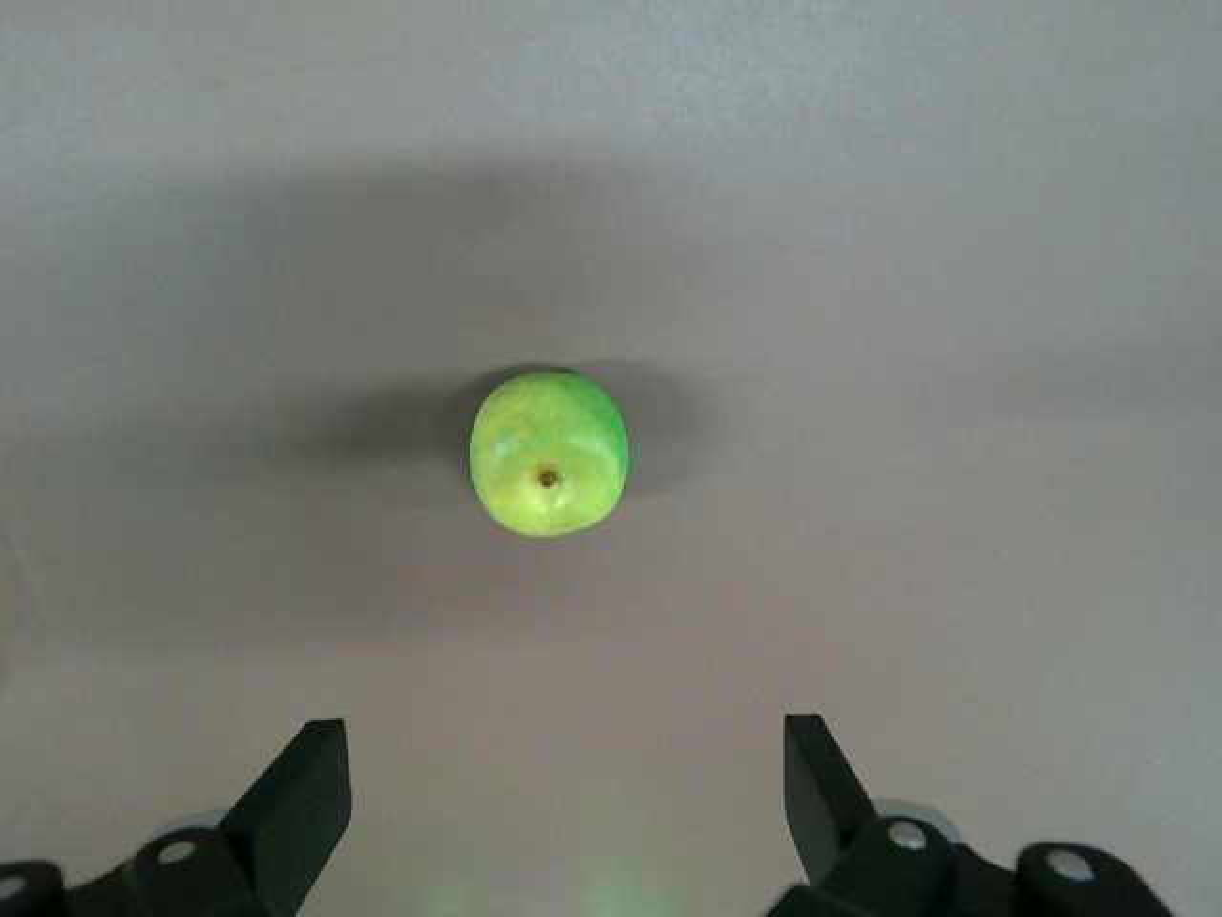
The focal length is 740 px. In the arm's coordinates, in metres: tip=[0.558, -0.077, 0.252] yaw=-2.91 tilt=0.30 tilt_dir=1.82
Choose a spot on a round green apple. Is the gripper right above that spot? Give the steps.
Round green apple: at (550, 451)
Going straight down, the gripper lands at: (585, 416)
Offset right in the image ≈ -0.017 m
Offset up in the image ≈ -0.014 m
Image right, in the arm's axes = (cos(yaw), sin(yaw)) = (cos(-2.91), sin(-2.91)) = (-0.973, -0.230)
Image up, in the arm's axes = (-sin(yaw), cos(yaw)) = (0.230, -0.973)
Move = offset right × image right + offset up × image up = -0.017 × (-0.973, -0.230) + (-0.014) × (0.230, -0.973) = (0.013, 0.018) m
New position = tip + move = (0.558, -0.077) + (0.013, 0.018) = (0.571, -0.059) m
Distance to move = √(0.013² + 0.018²) = 0.022 m
Lined up (within 0.02 m)? 0.022 ≥ 0.02, so no
